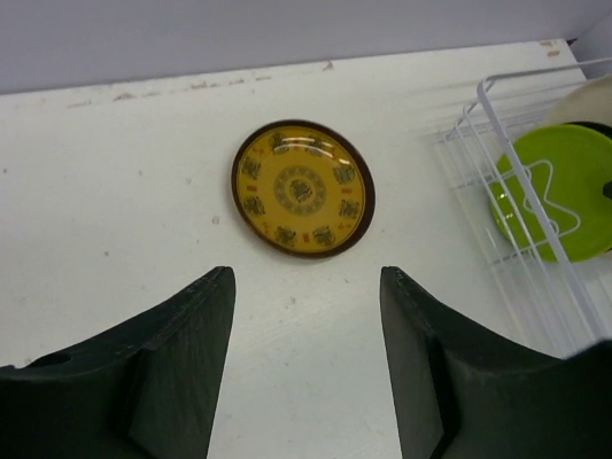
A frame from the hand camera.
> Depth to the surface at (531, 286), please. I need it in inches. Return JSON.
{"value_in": 20.4}
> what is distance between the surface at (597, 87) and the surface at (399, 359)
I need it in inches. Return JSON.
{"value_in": 20.1}
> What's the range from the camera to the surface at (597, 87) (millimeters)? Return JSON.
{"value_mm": 477}
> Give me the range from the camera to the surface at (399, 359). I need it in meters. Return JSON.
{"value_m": 0.111}
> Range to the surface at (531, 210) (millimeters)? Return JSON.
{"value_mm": 494}
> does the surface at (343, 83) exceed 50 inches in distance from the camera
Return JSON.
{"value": false}
